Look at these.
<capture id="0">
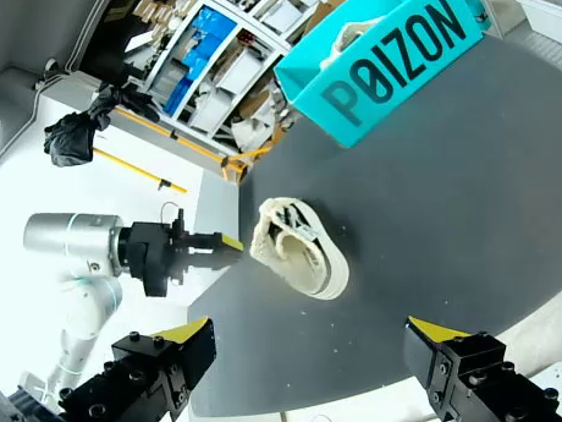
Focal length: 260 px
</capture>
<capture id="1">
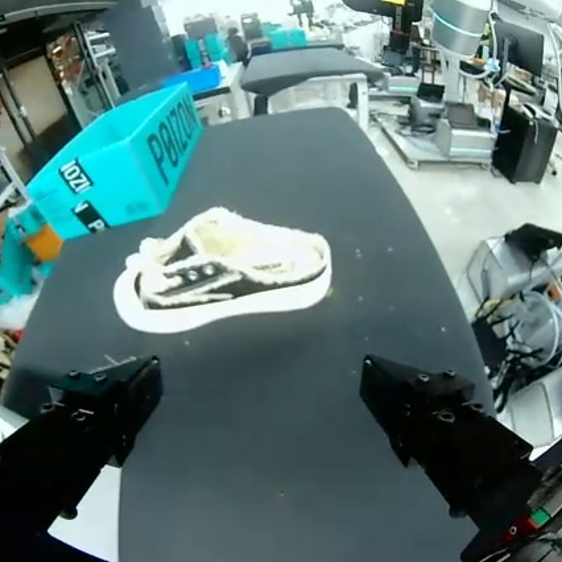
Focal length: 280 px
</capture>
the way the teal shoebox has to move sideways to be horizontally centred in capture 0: left.
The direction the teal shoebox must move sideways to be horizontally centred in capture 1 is right.
